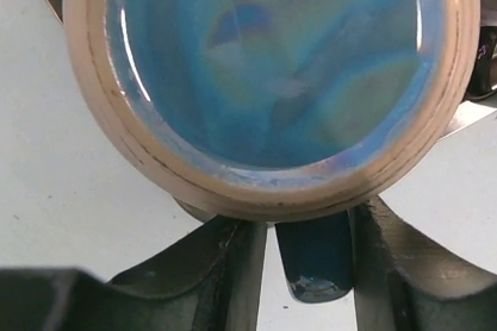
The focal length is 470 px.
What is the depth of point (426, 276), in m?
0.073
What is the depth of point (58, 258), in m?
0.218
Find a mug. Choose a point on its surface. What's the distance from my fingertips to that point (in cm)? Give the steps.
Where the fingertips would meet: at (305, 187), depth ≈ 14.9 cm
Mug: at (272, 0), depth ≈ 9.3 cm
Ahead = object depth − fingertip depth = 9.3 − 14.9 = -5.6 cm
Right of the fingertips ≈ -0.6 cm
Down from the fingertips ≈ -4.4 cm
Distance = √(ahead² + right² + down²) = √((-5.6)² + (-0.6)² + (-4.4)²) = 7.1 cm
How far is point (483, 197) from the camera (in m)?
0.228
